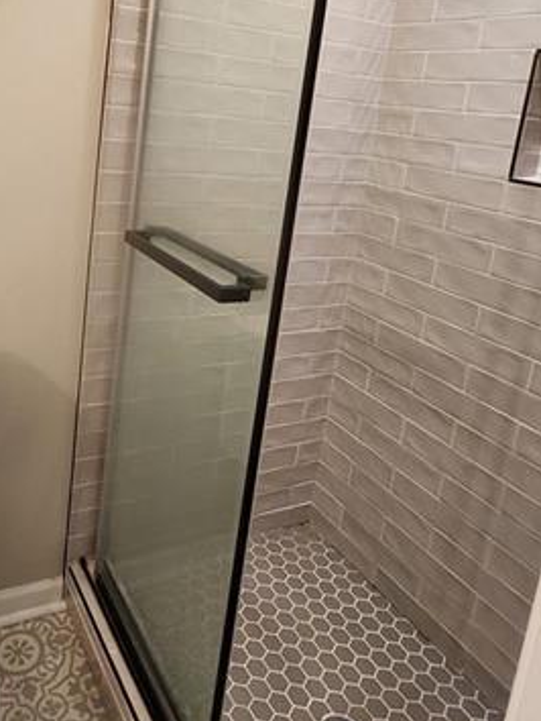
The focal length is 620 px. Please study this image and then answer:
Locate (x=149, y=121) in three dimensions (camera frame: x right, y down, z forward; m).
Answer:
(-0.29, -0.58, 1.39)

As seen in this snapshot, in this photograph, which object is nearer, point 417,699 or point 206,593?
point 206,593

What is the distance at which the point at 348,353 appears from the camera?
82.9 inches

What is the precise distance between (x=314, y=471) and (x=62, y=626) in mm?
928

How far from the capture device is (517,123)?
5.12ft

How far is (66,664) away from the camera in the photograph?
1.71 m

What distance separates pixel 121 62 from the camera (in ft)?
4.35

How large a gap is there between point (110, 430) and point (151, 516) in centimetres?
26

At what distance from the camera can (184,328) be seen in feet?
4.57

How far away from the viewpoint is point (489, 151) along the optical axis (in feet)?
5.32

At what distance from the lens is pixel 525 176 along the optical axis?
160 cm

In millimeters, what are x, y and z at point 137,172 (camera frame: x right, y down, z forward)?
(-328, -467, 1446)

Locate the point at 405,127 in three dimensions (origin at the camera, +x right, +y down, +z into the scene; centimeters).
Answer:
(39, -68, 179)

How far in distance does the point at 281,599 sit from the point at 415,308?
0.94 meters

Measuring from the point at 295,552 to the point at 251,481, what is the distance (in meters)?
1.20

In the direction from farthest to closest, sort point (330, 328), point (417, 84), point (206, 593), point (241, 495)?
point (330, 328) → point (417, 84) → point (206, 593) → point (241, 495)

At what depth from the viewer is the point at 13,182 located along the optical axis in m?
1.31

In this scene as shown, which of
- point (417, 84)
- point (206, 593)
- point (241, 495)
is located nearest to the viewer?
point (241, 495)

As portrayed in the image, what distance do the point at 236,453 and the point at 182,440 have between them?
10.4 inches

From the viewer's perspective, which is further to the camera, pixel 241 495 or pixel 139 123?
pixel 139 123

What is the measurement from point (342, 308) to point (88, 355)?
2.86ft

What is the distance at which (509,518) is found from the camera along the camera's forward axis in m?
1.76

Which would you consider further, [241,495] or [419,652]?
[419,652]
